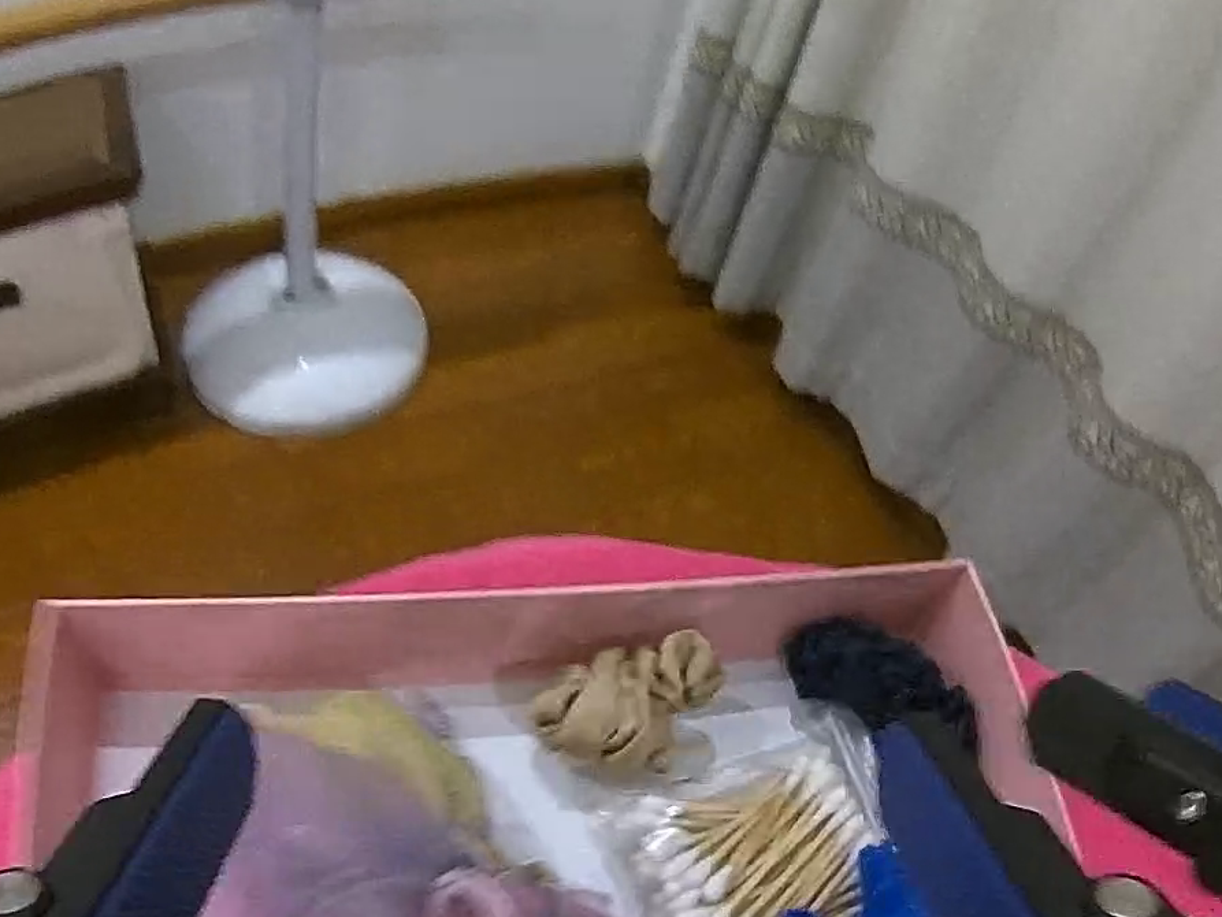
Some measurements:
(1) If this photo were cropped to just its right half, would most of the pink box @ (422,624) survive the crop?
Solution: No
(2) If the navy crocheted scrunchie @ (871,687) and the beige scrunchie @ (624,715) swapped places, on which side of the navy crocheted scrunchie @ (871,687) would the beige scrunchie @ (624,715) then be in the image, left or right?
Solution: Right
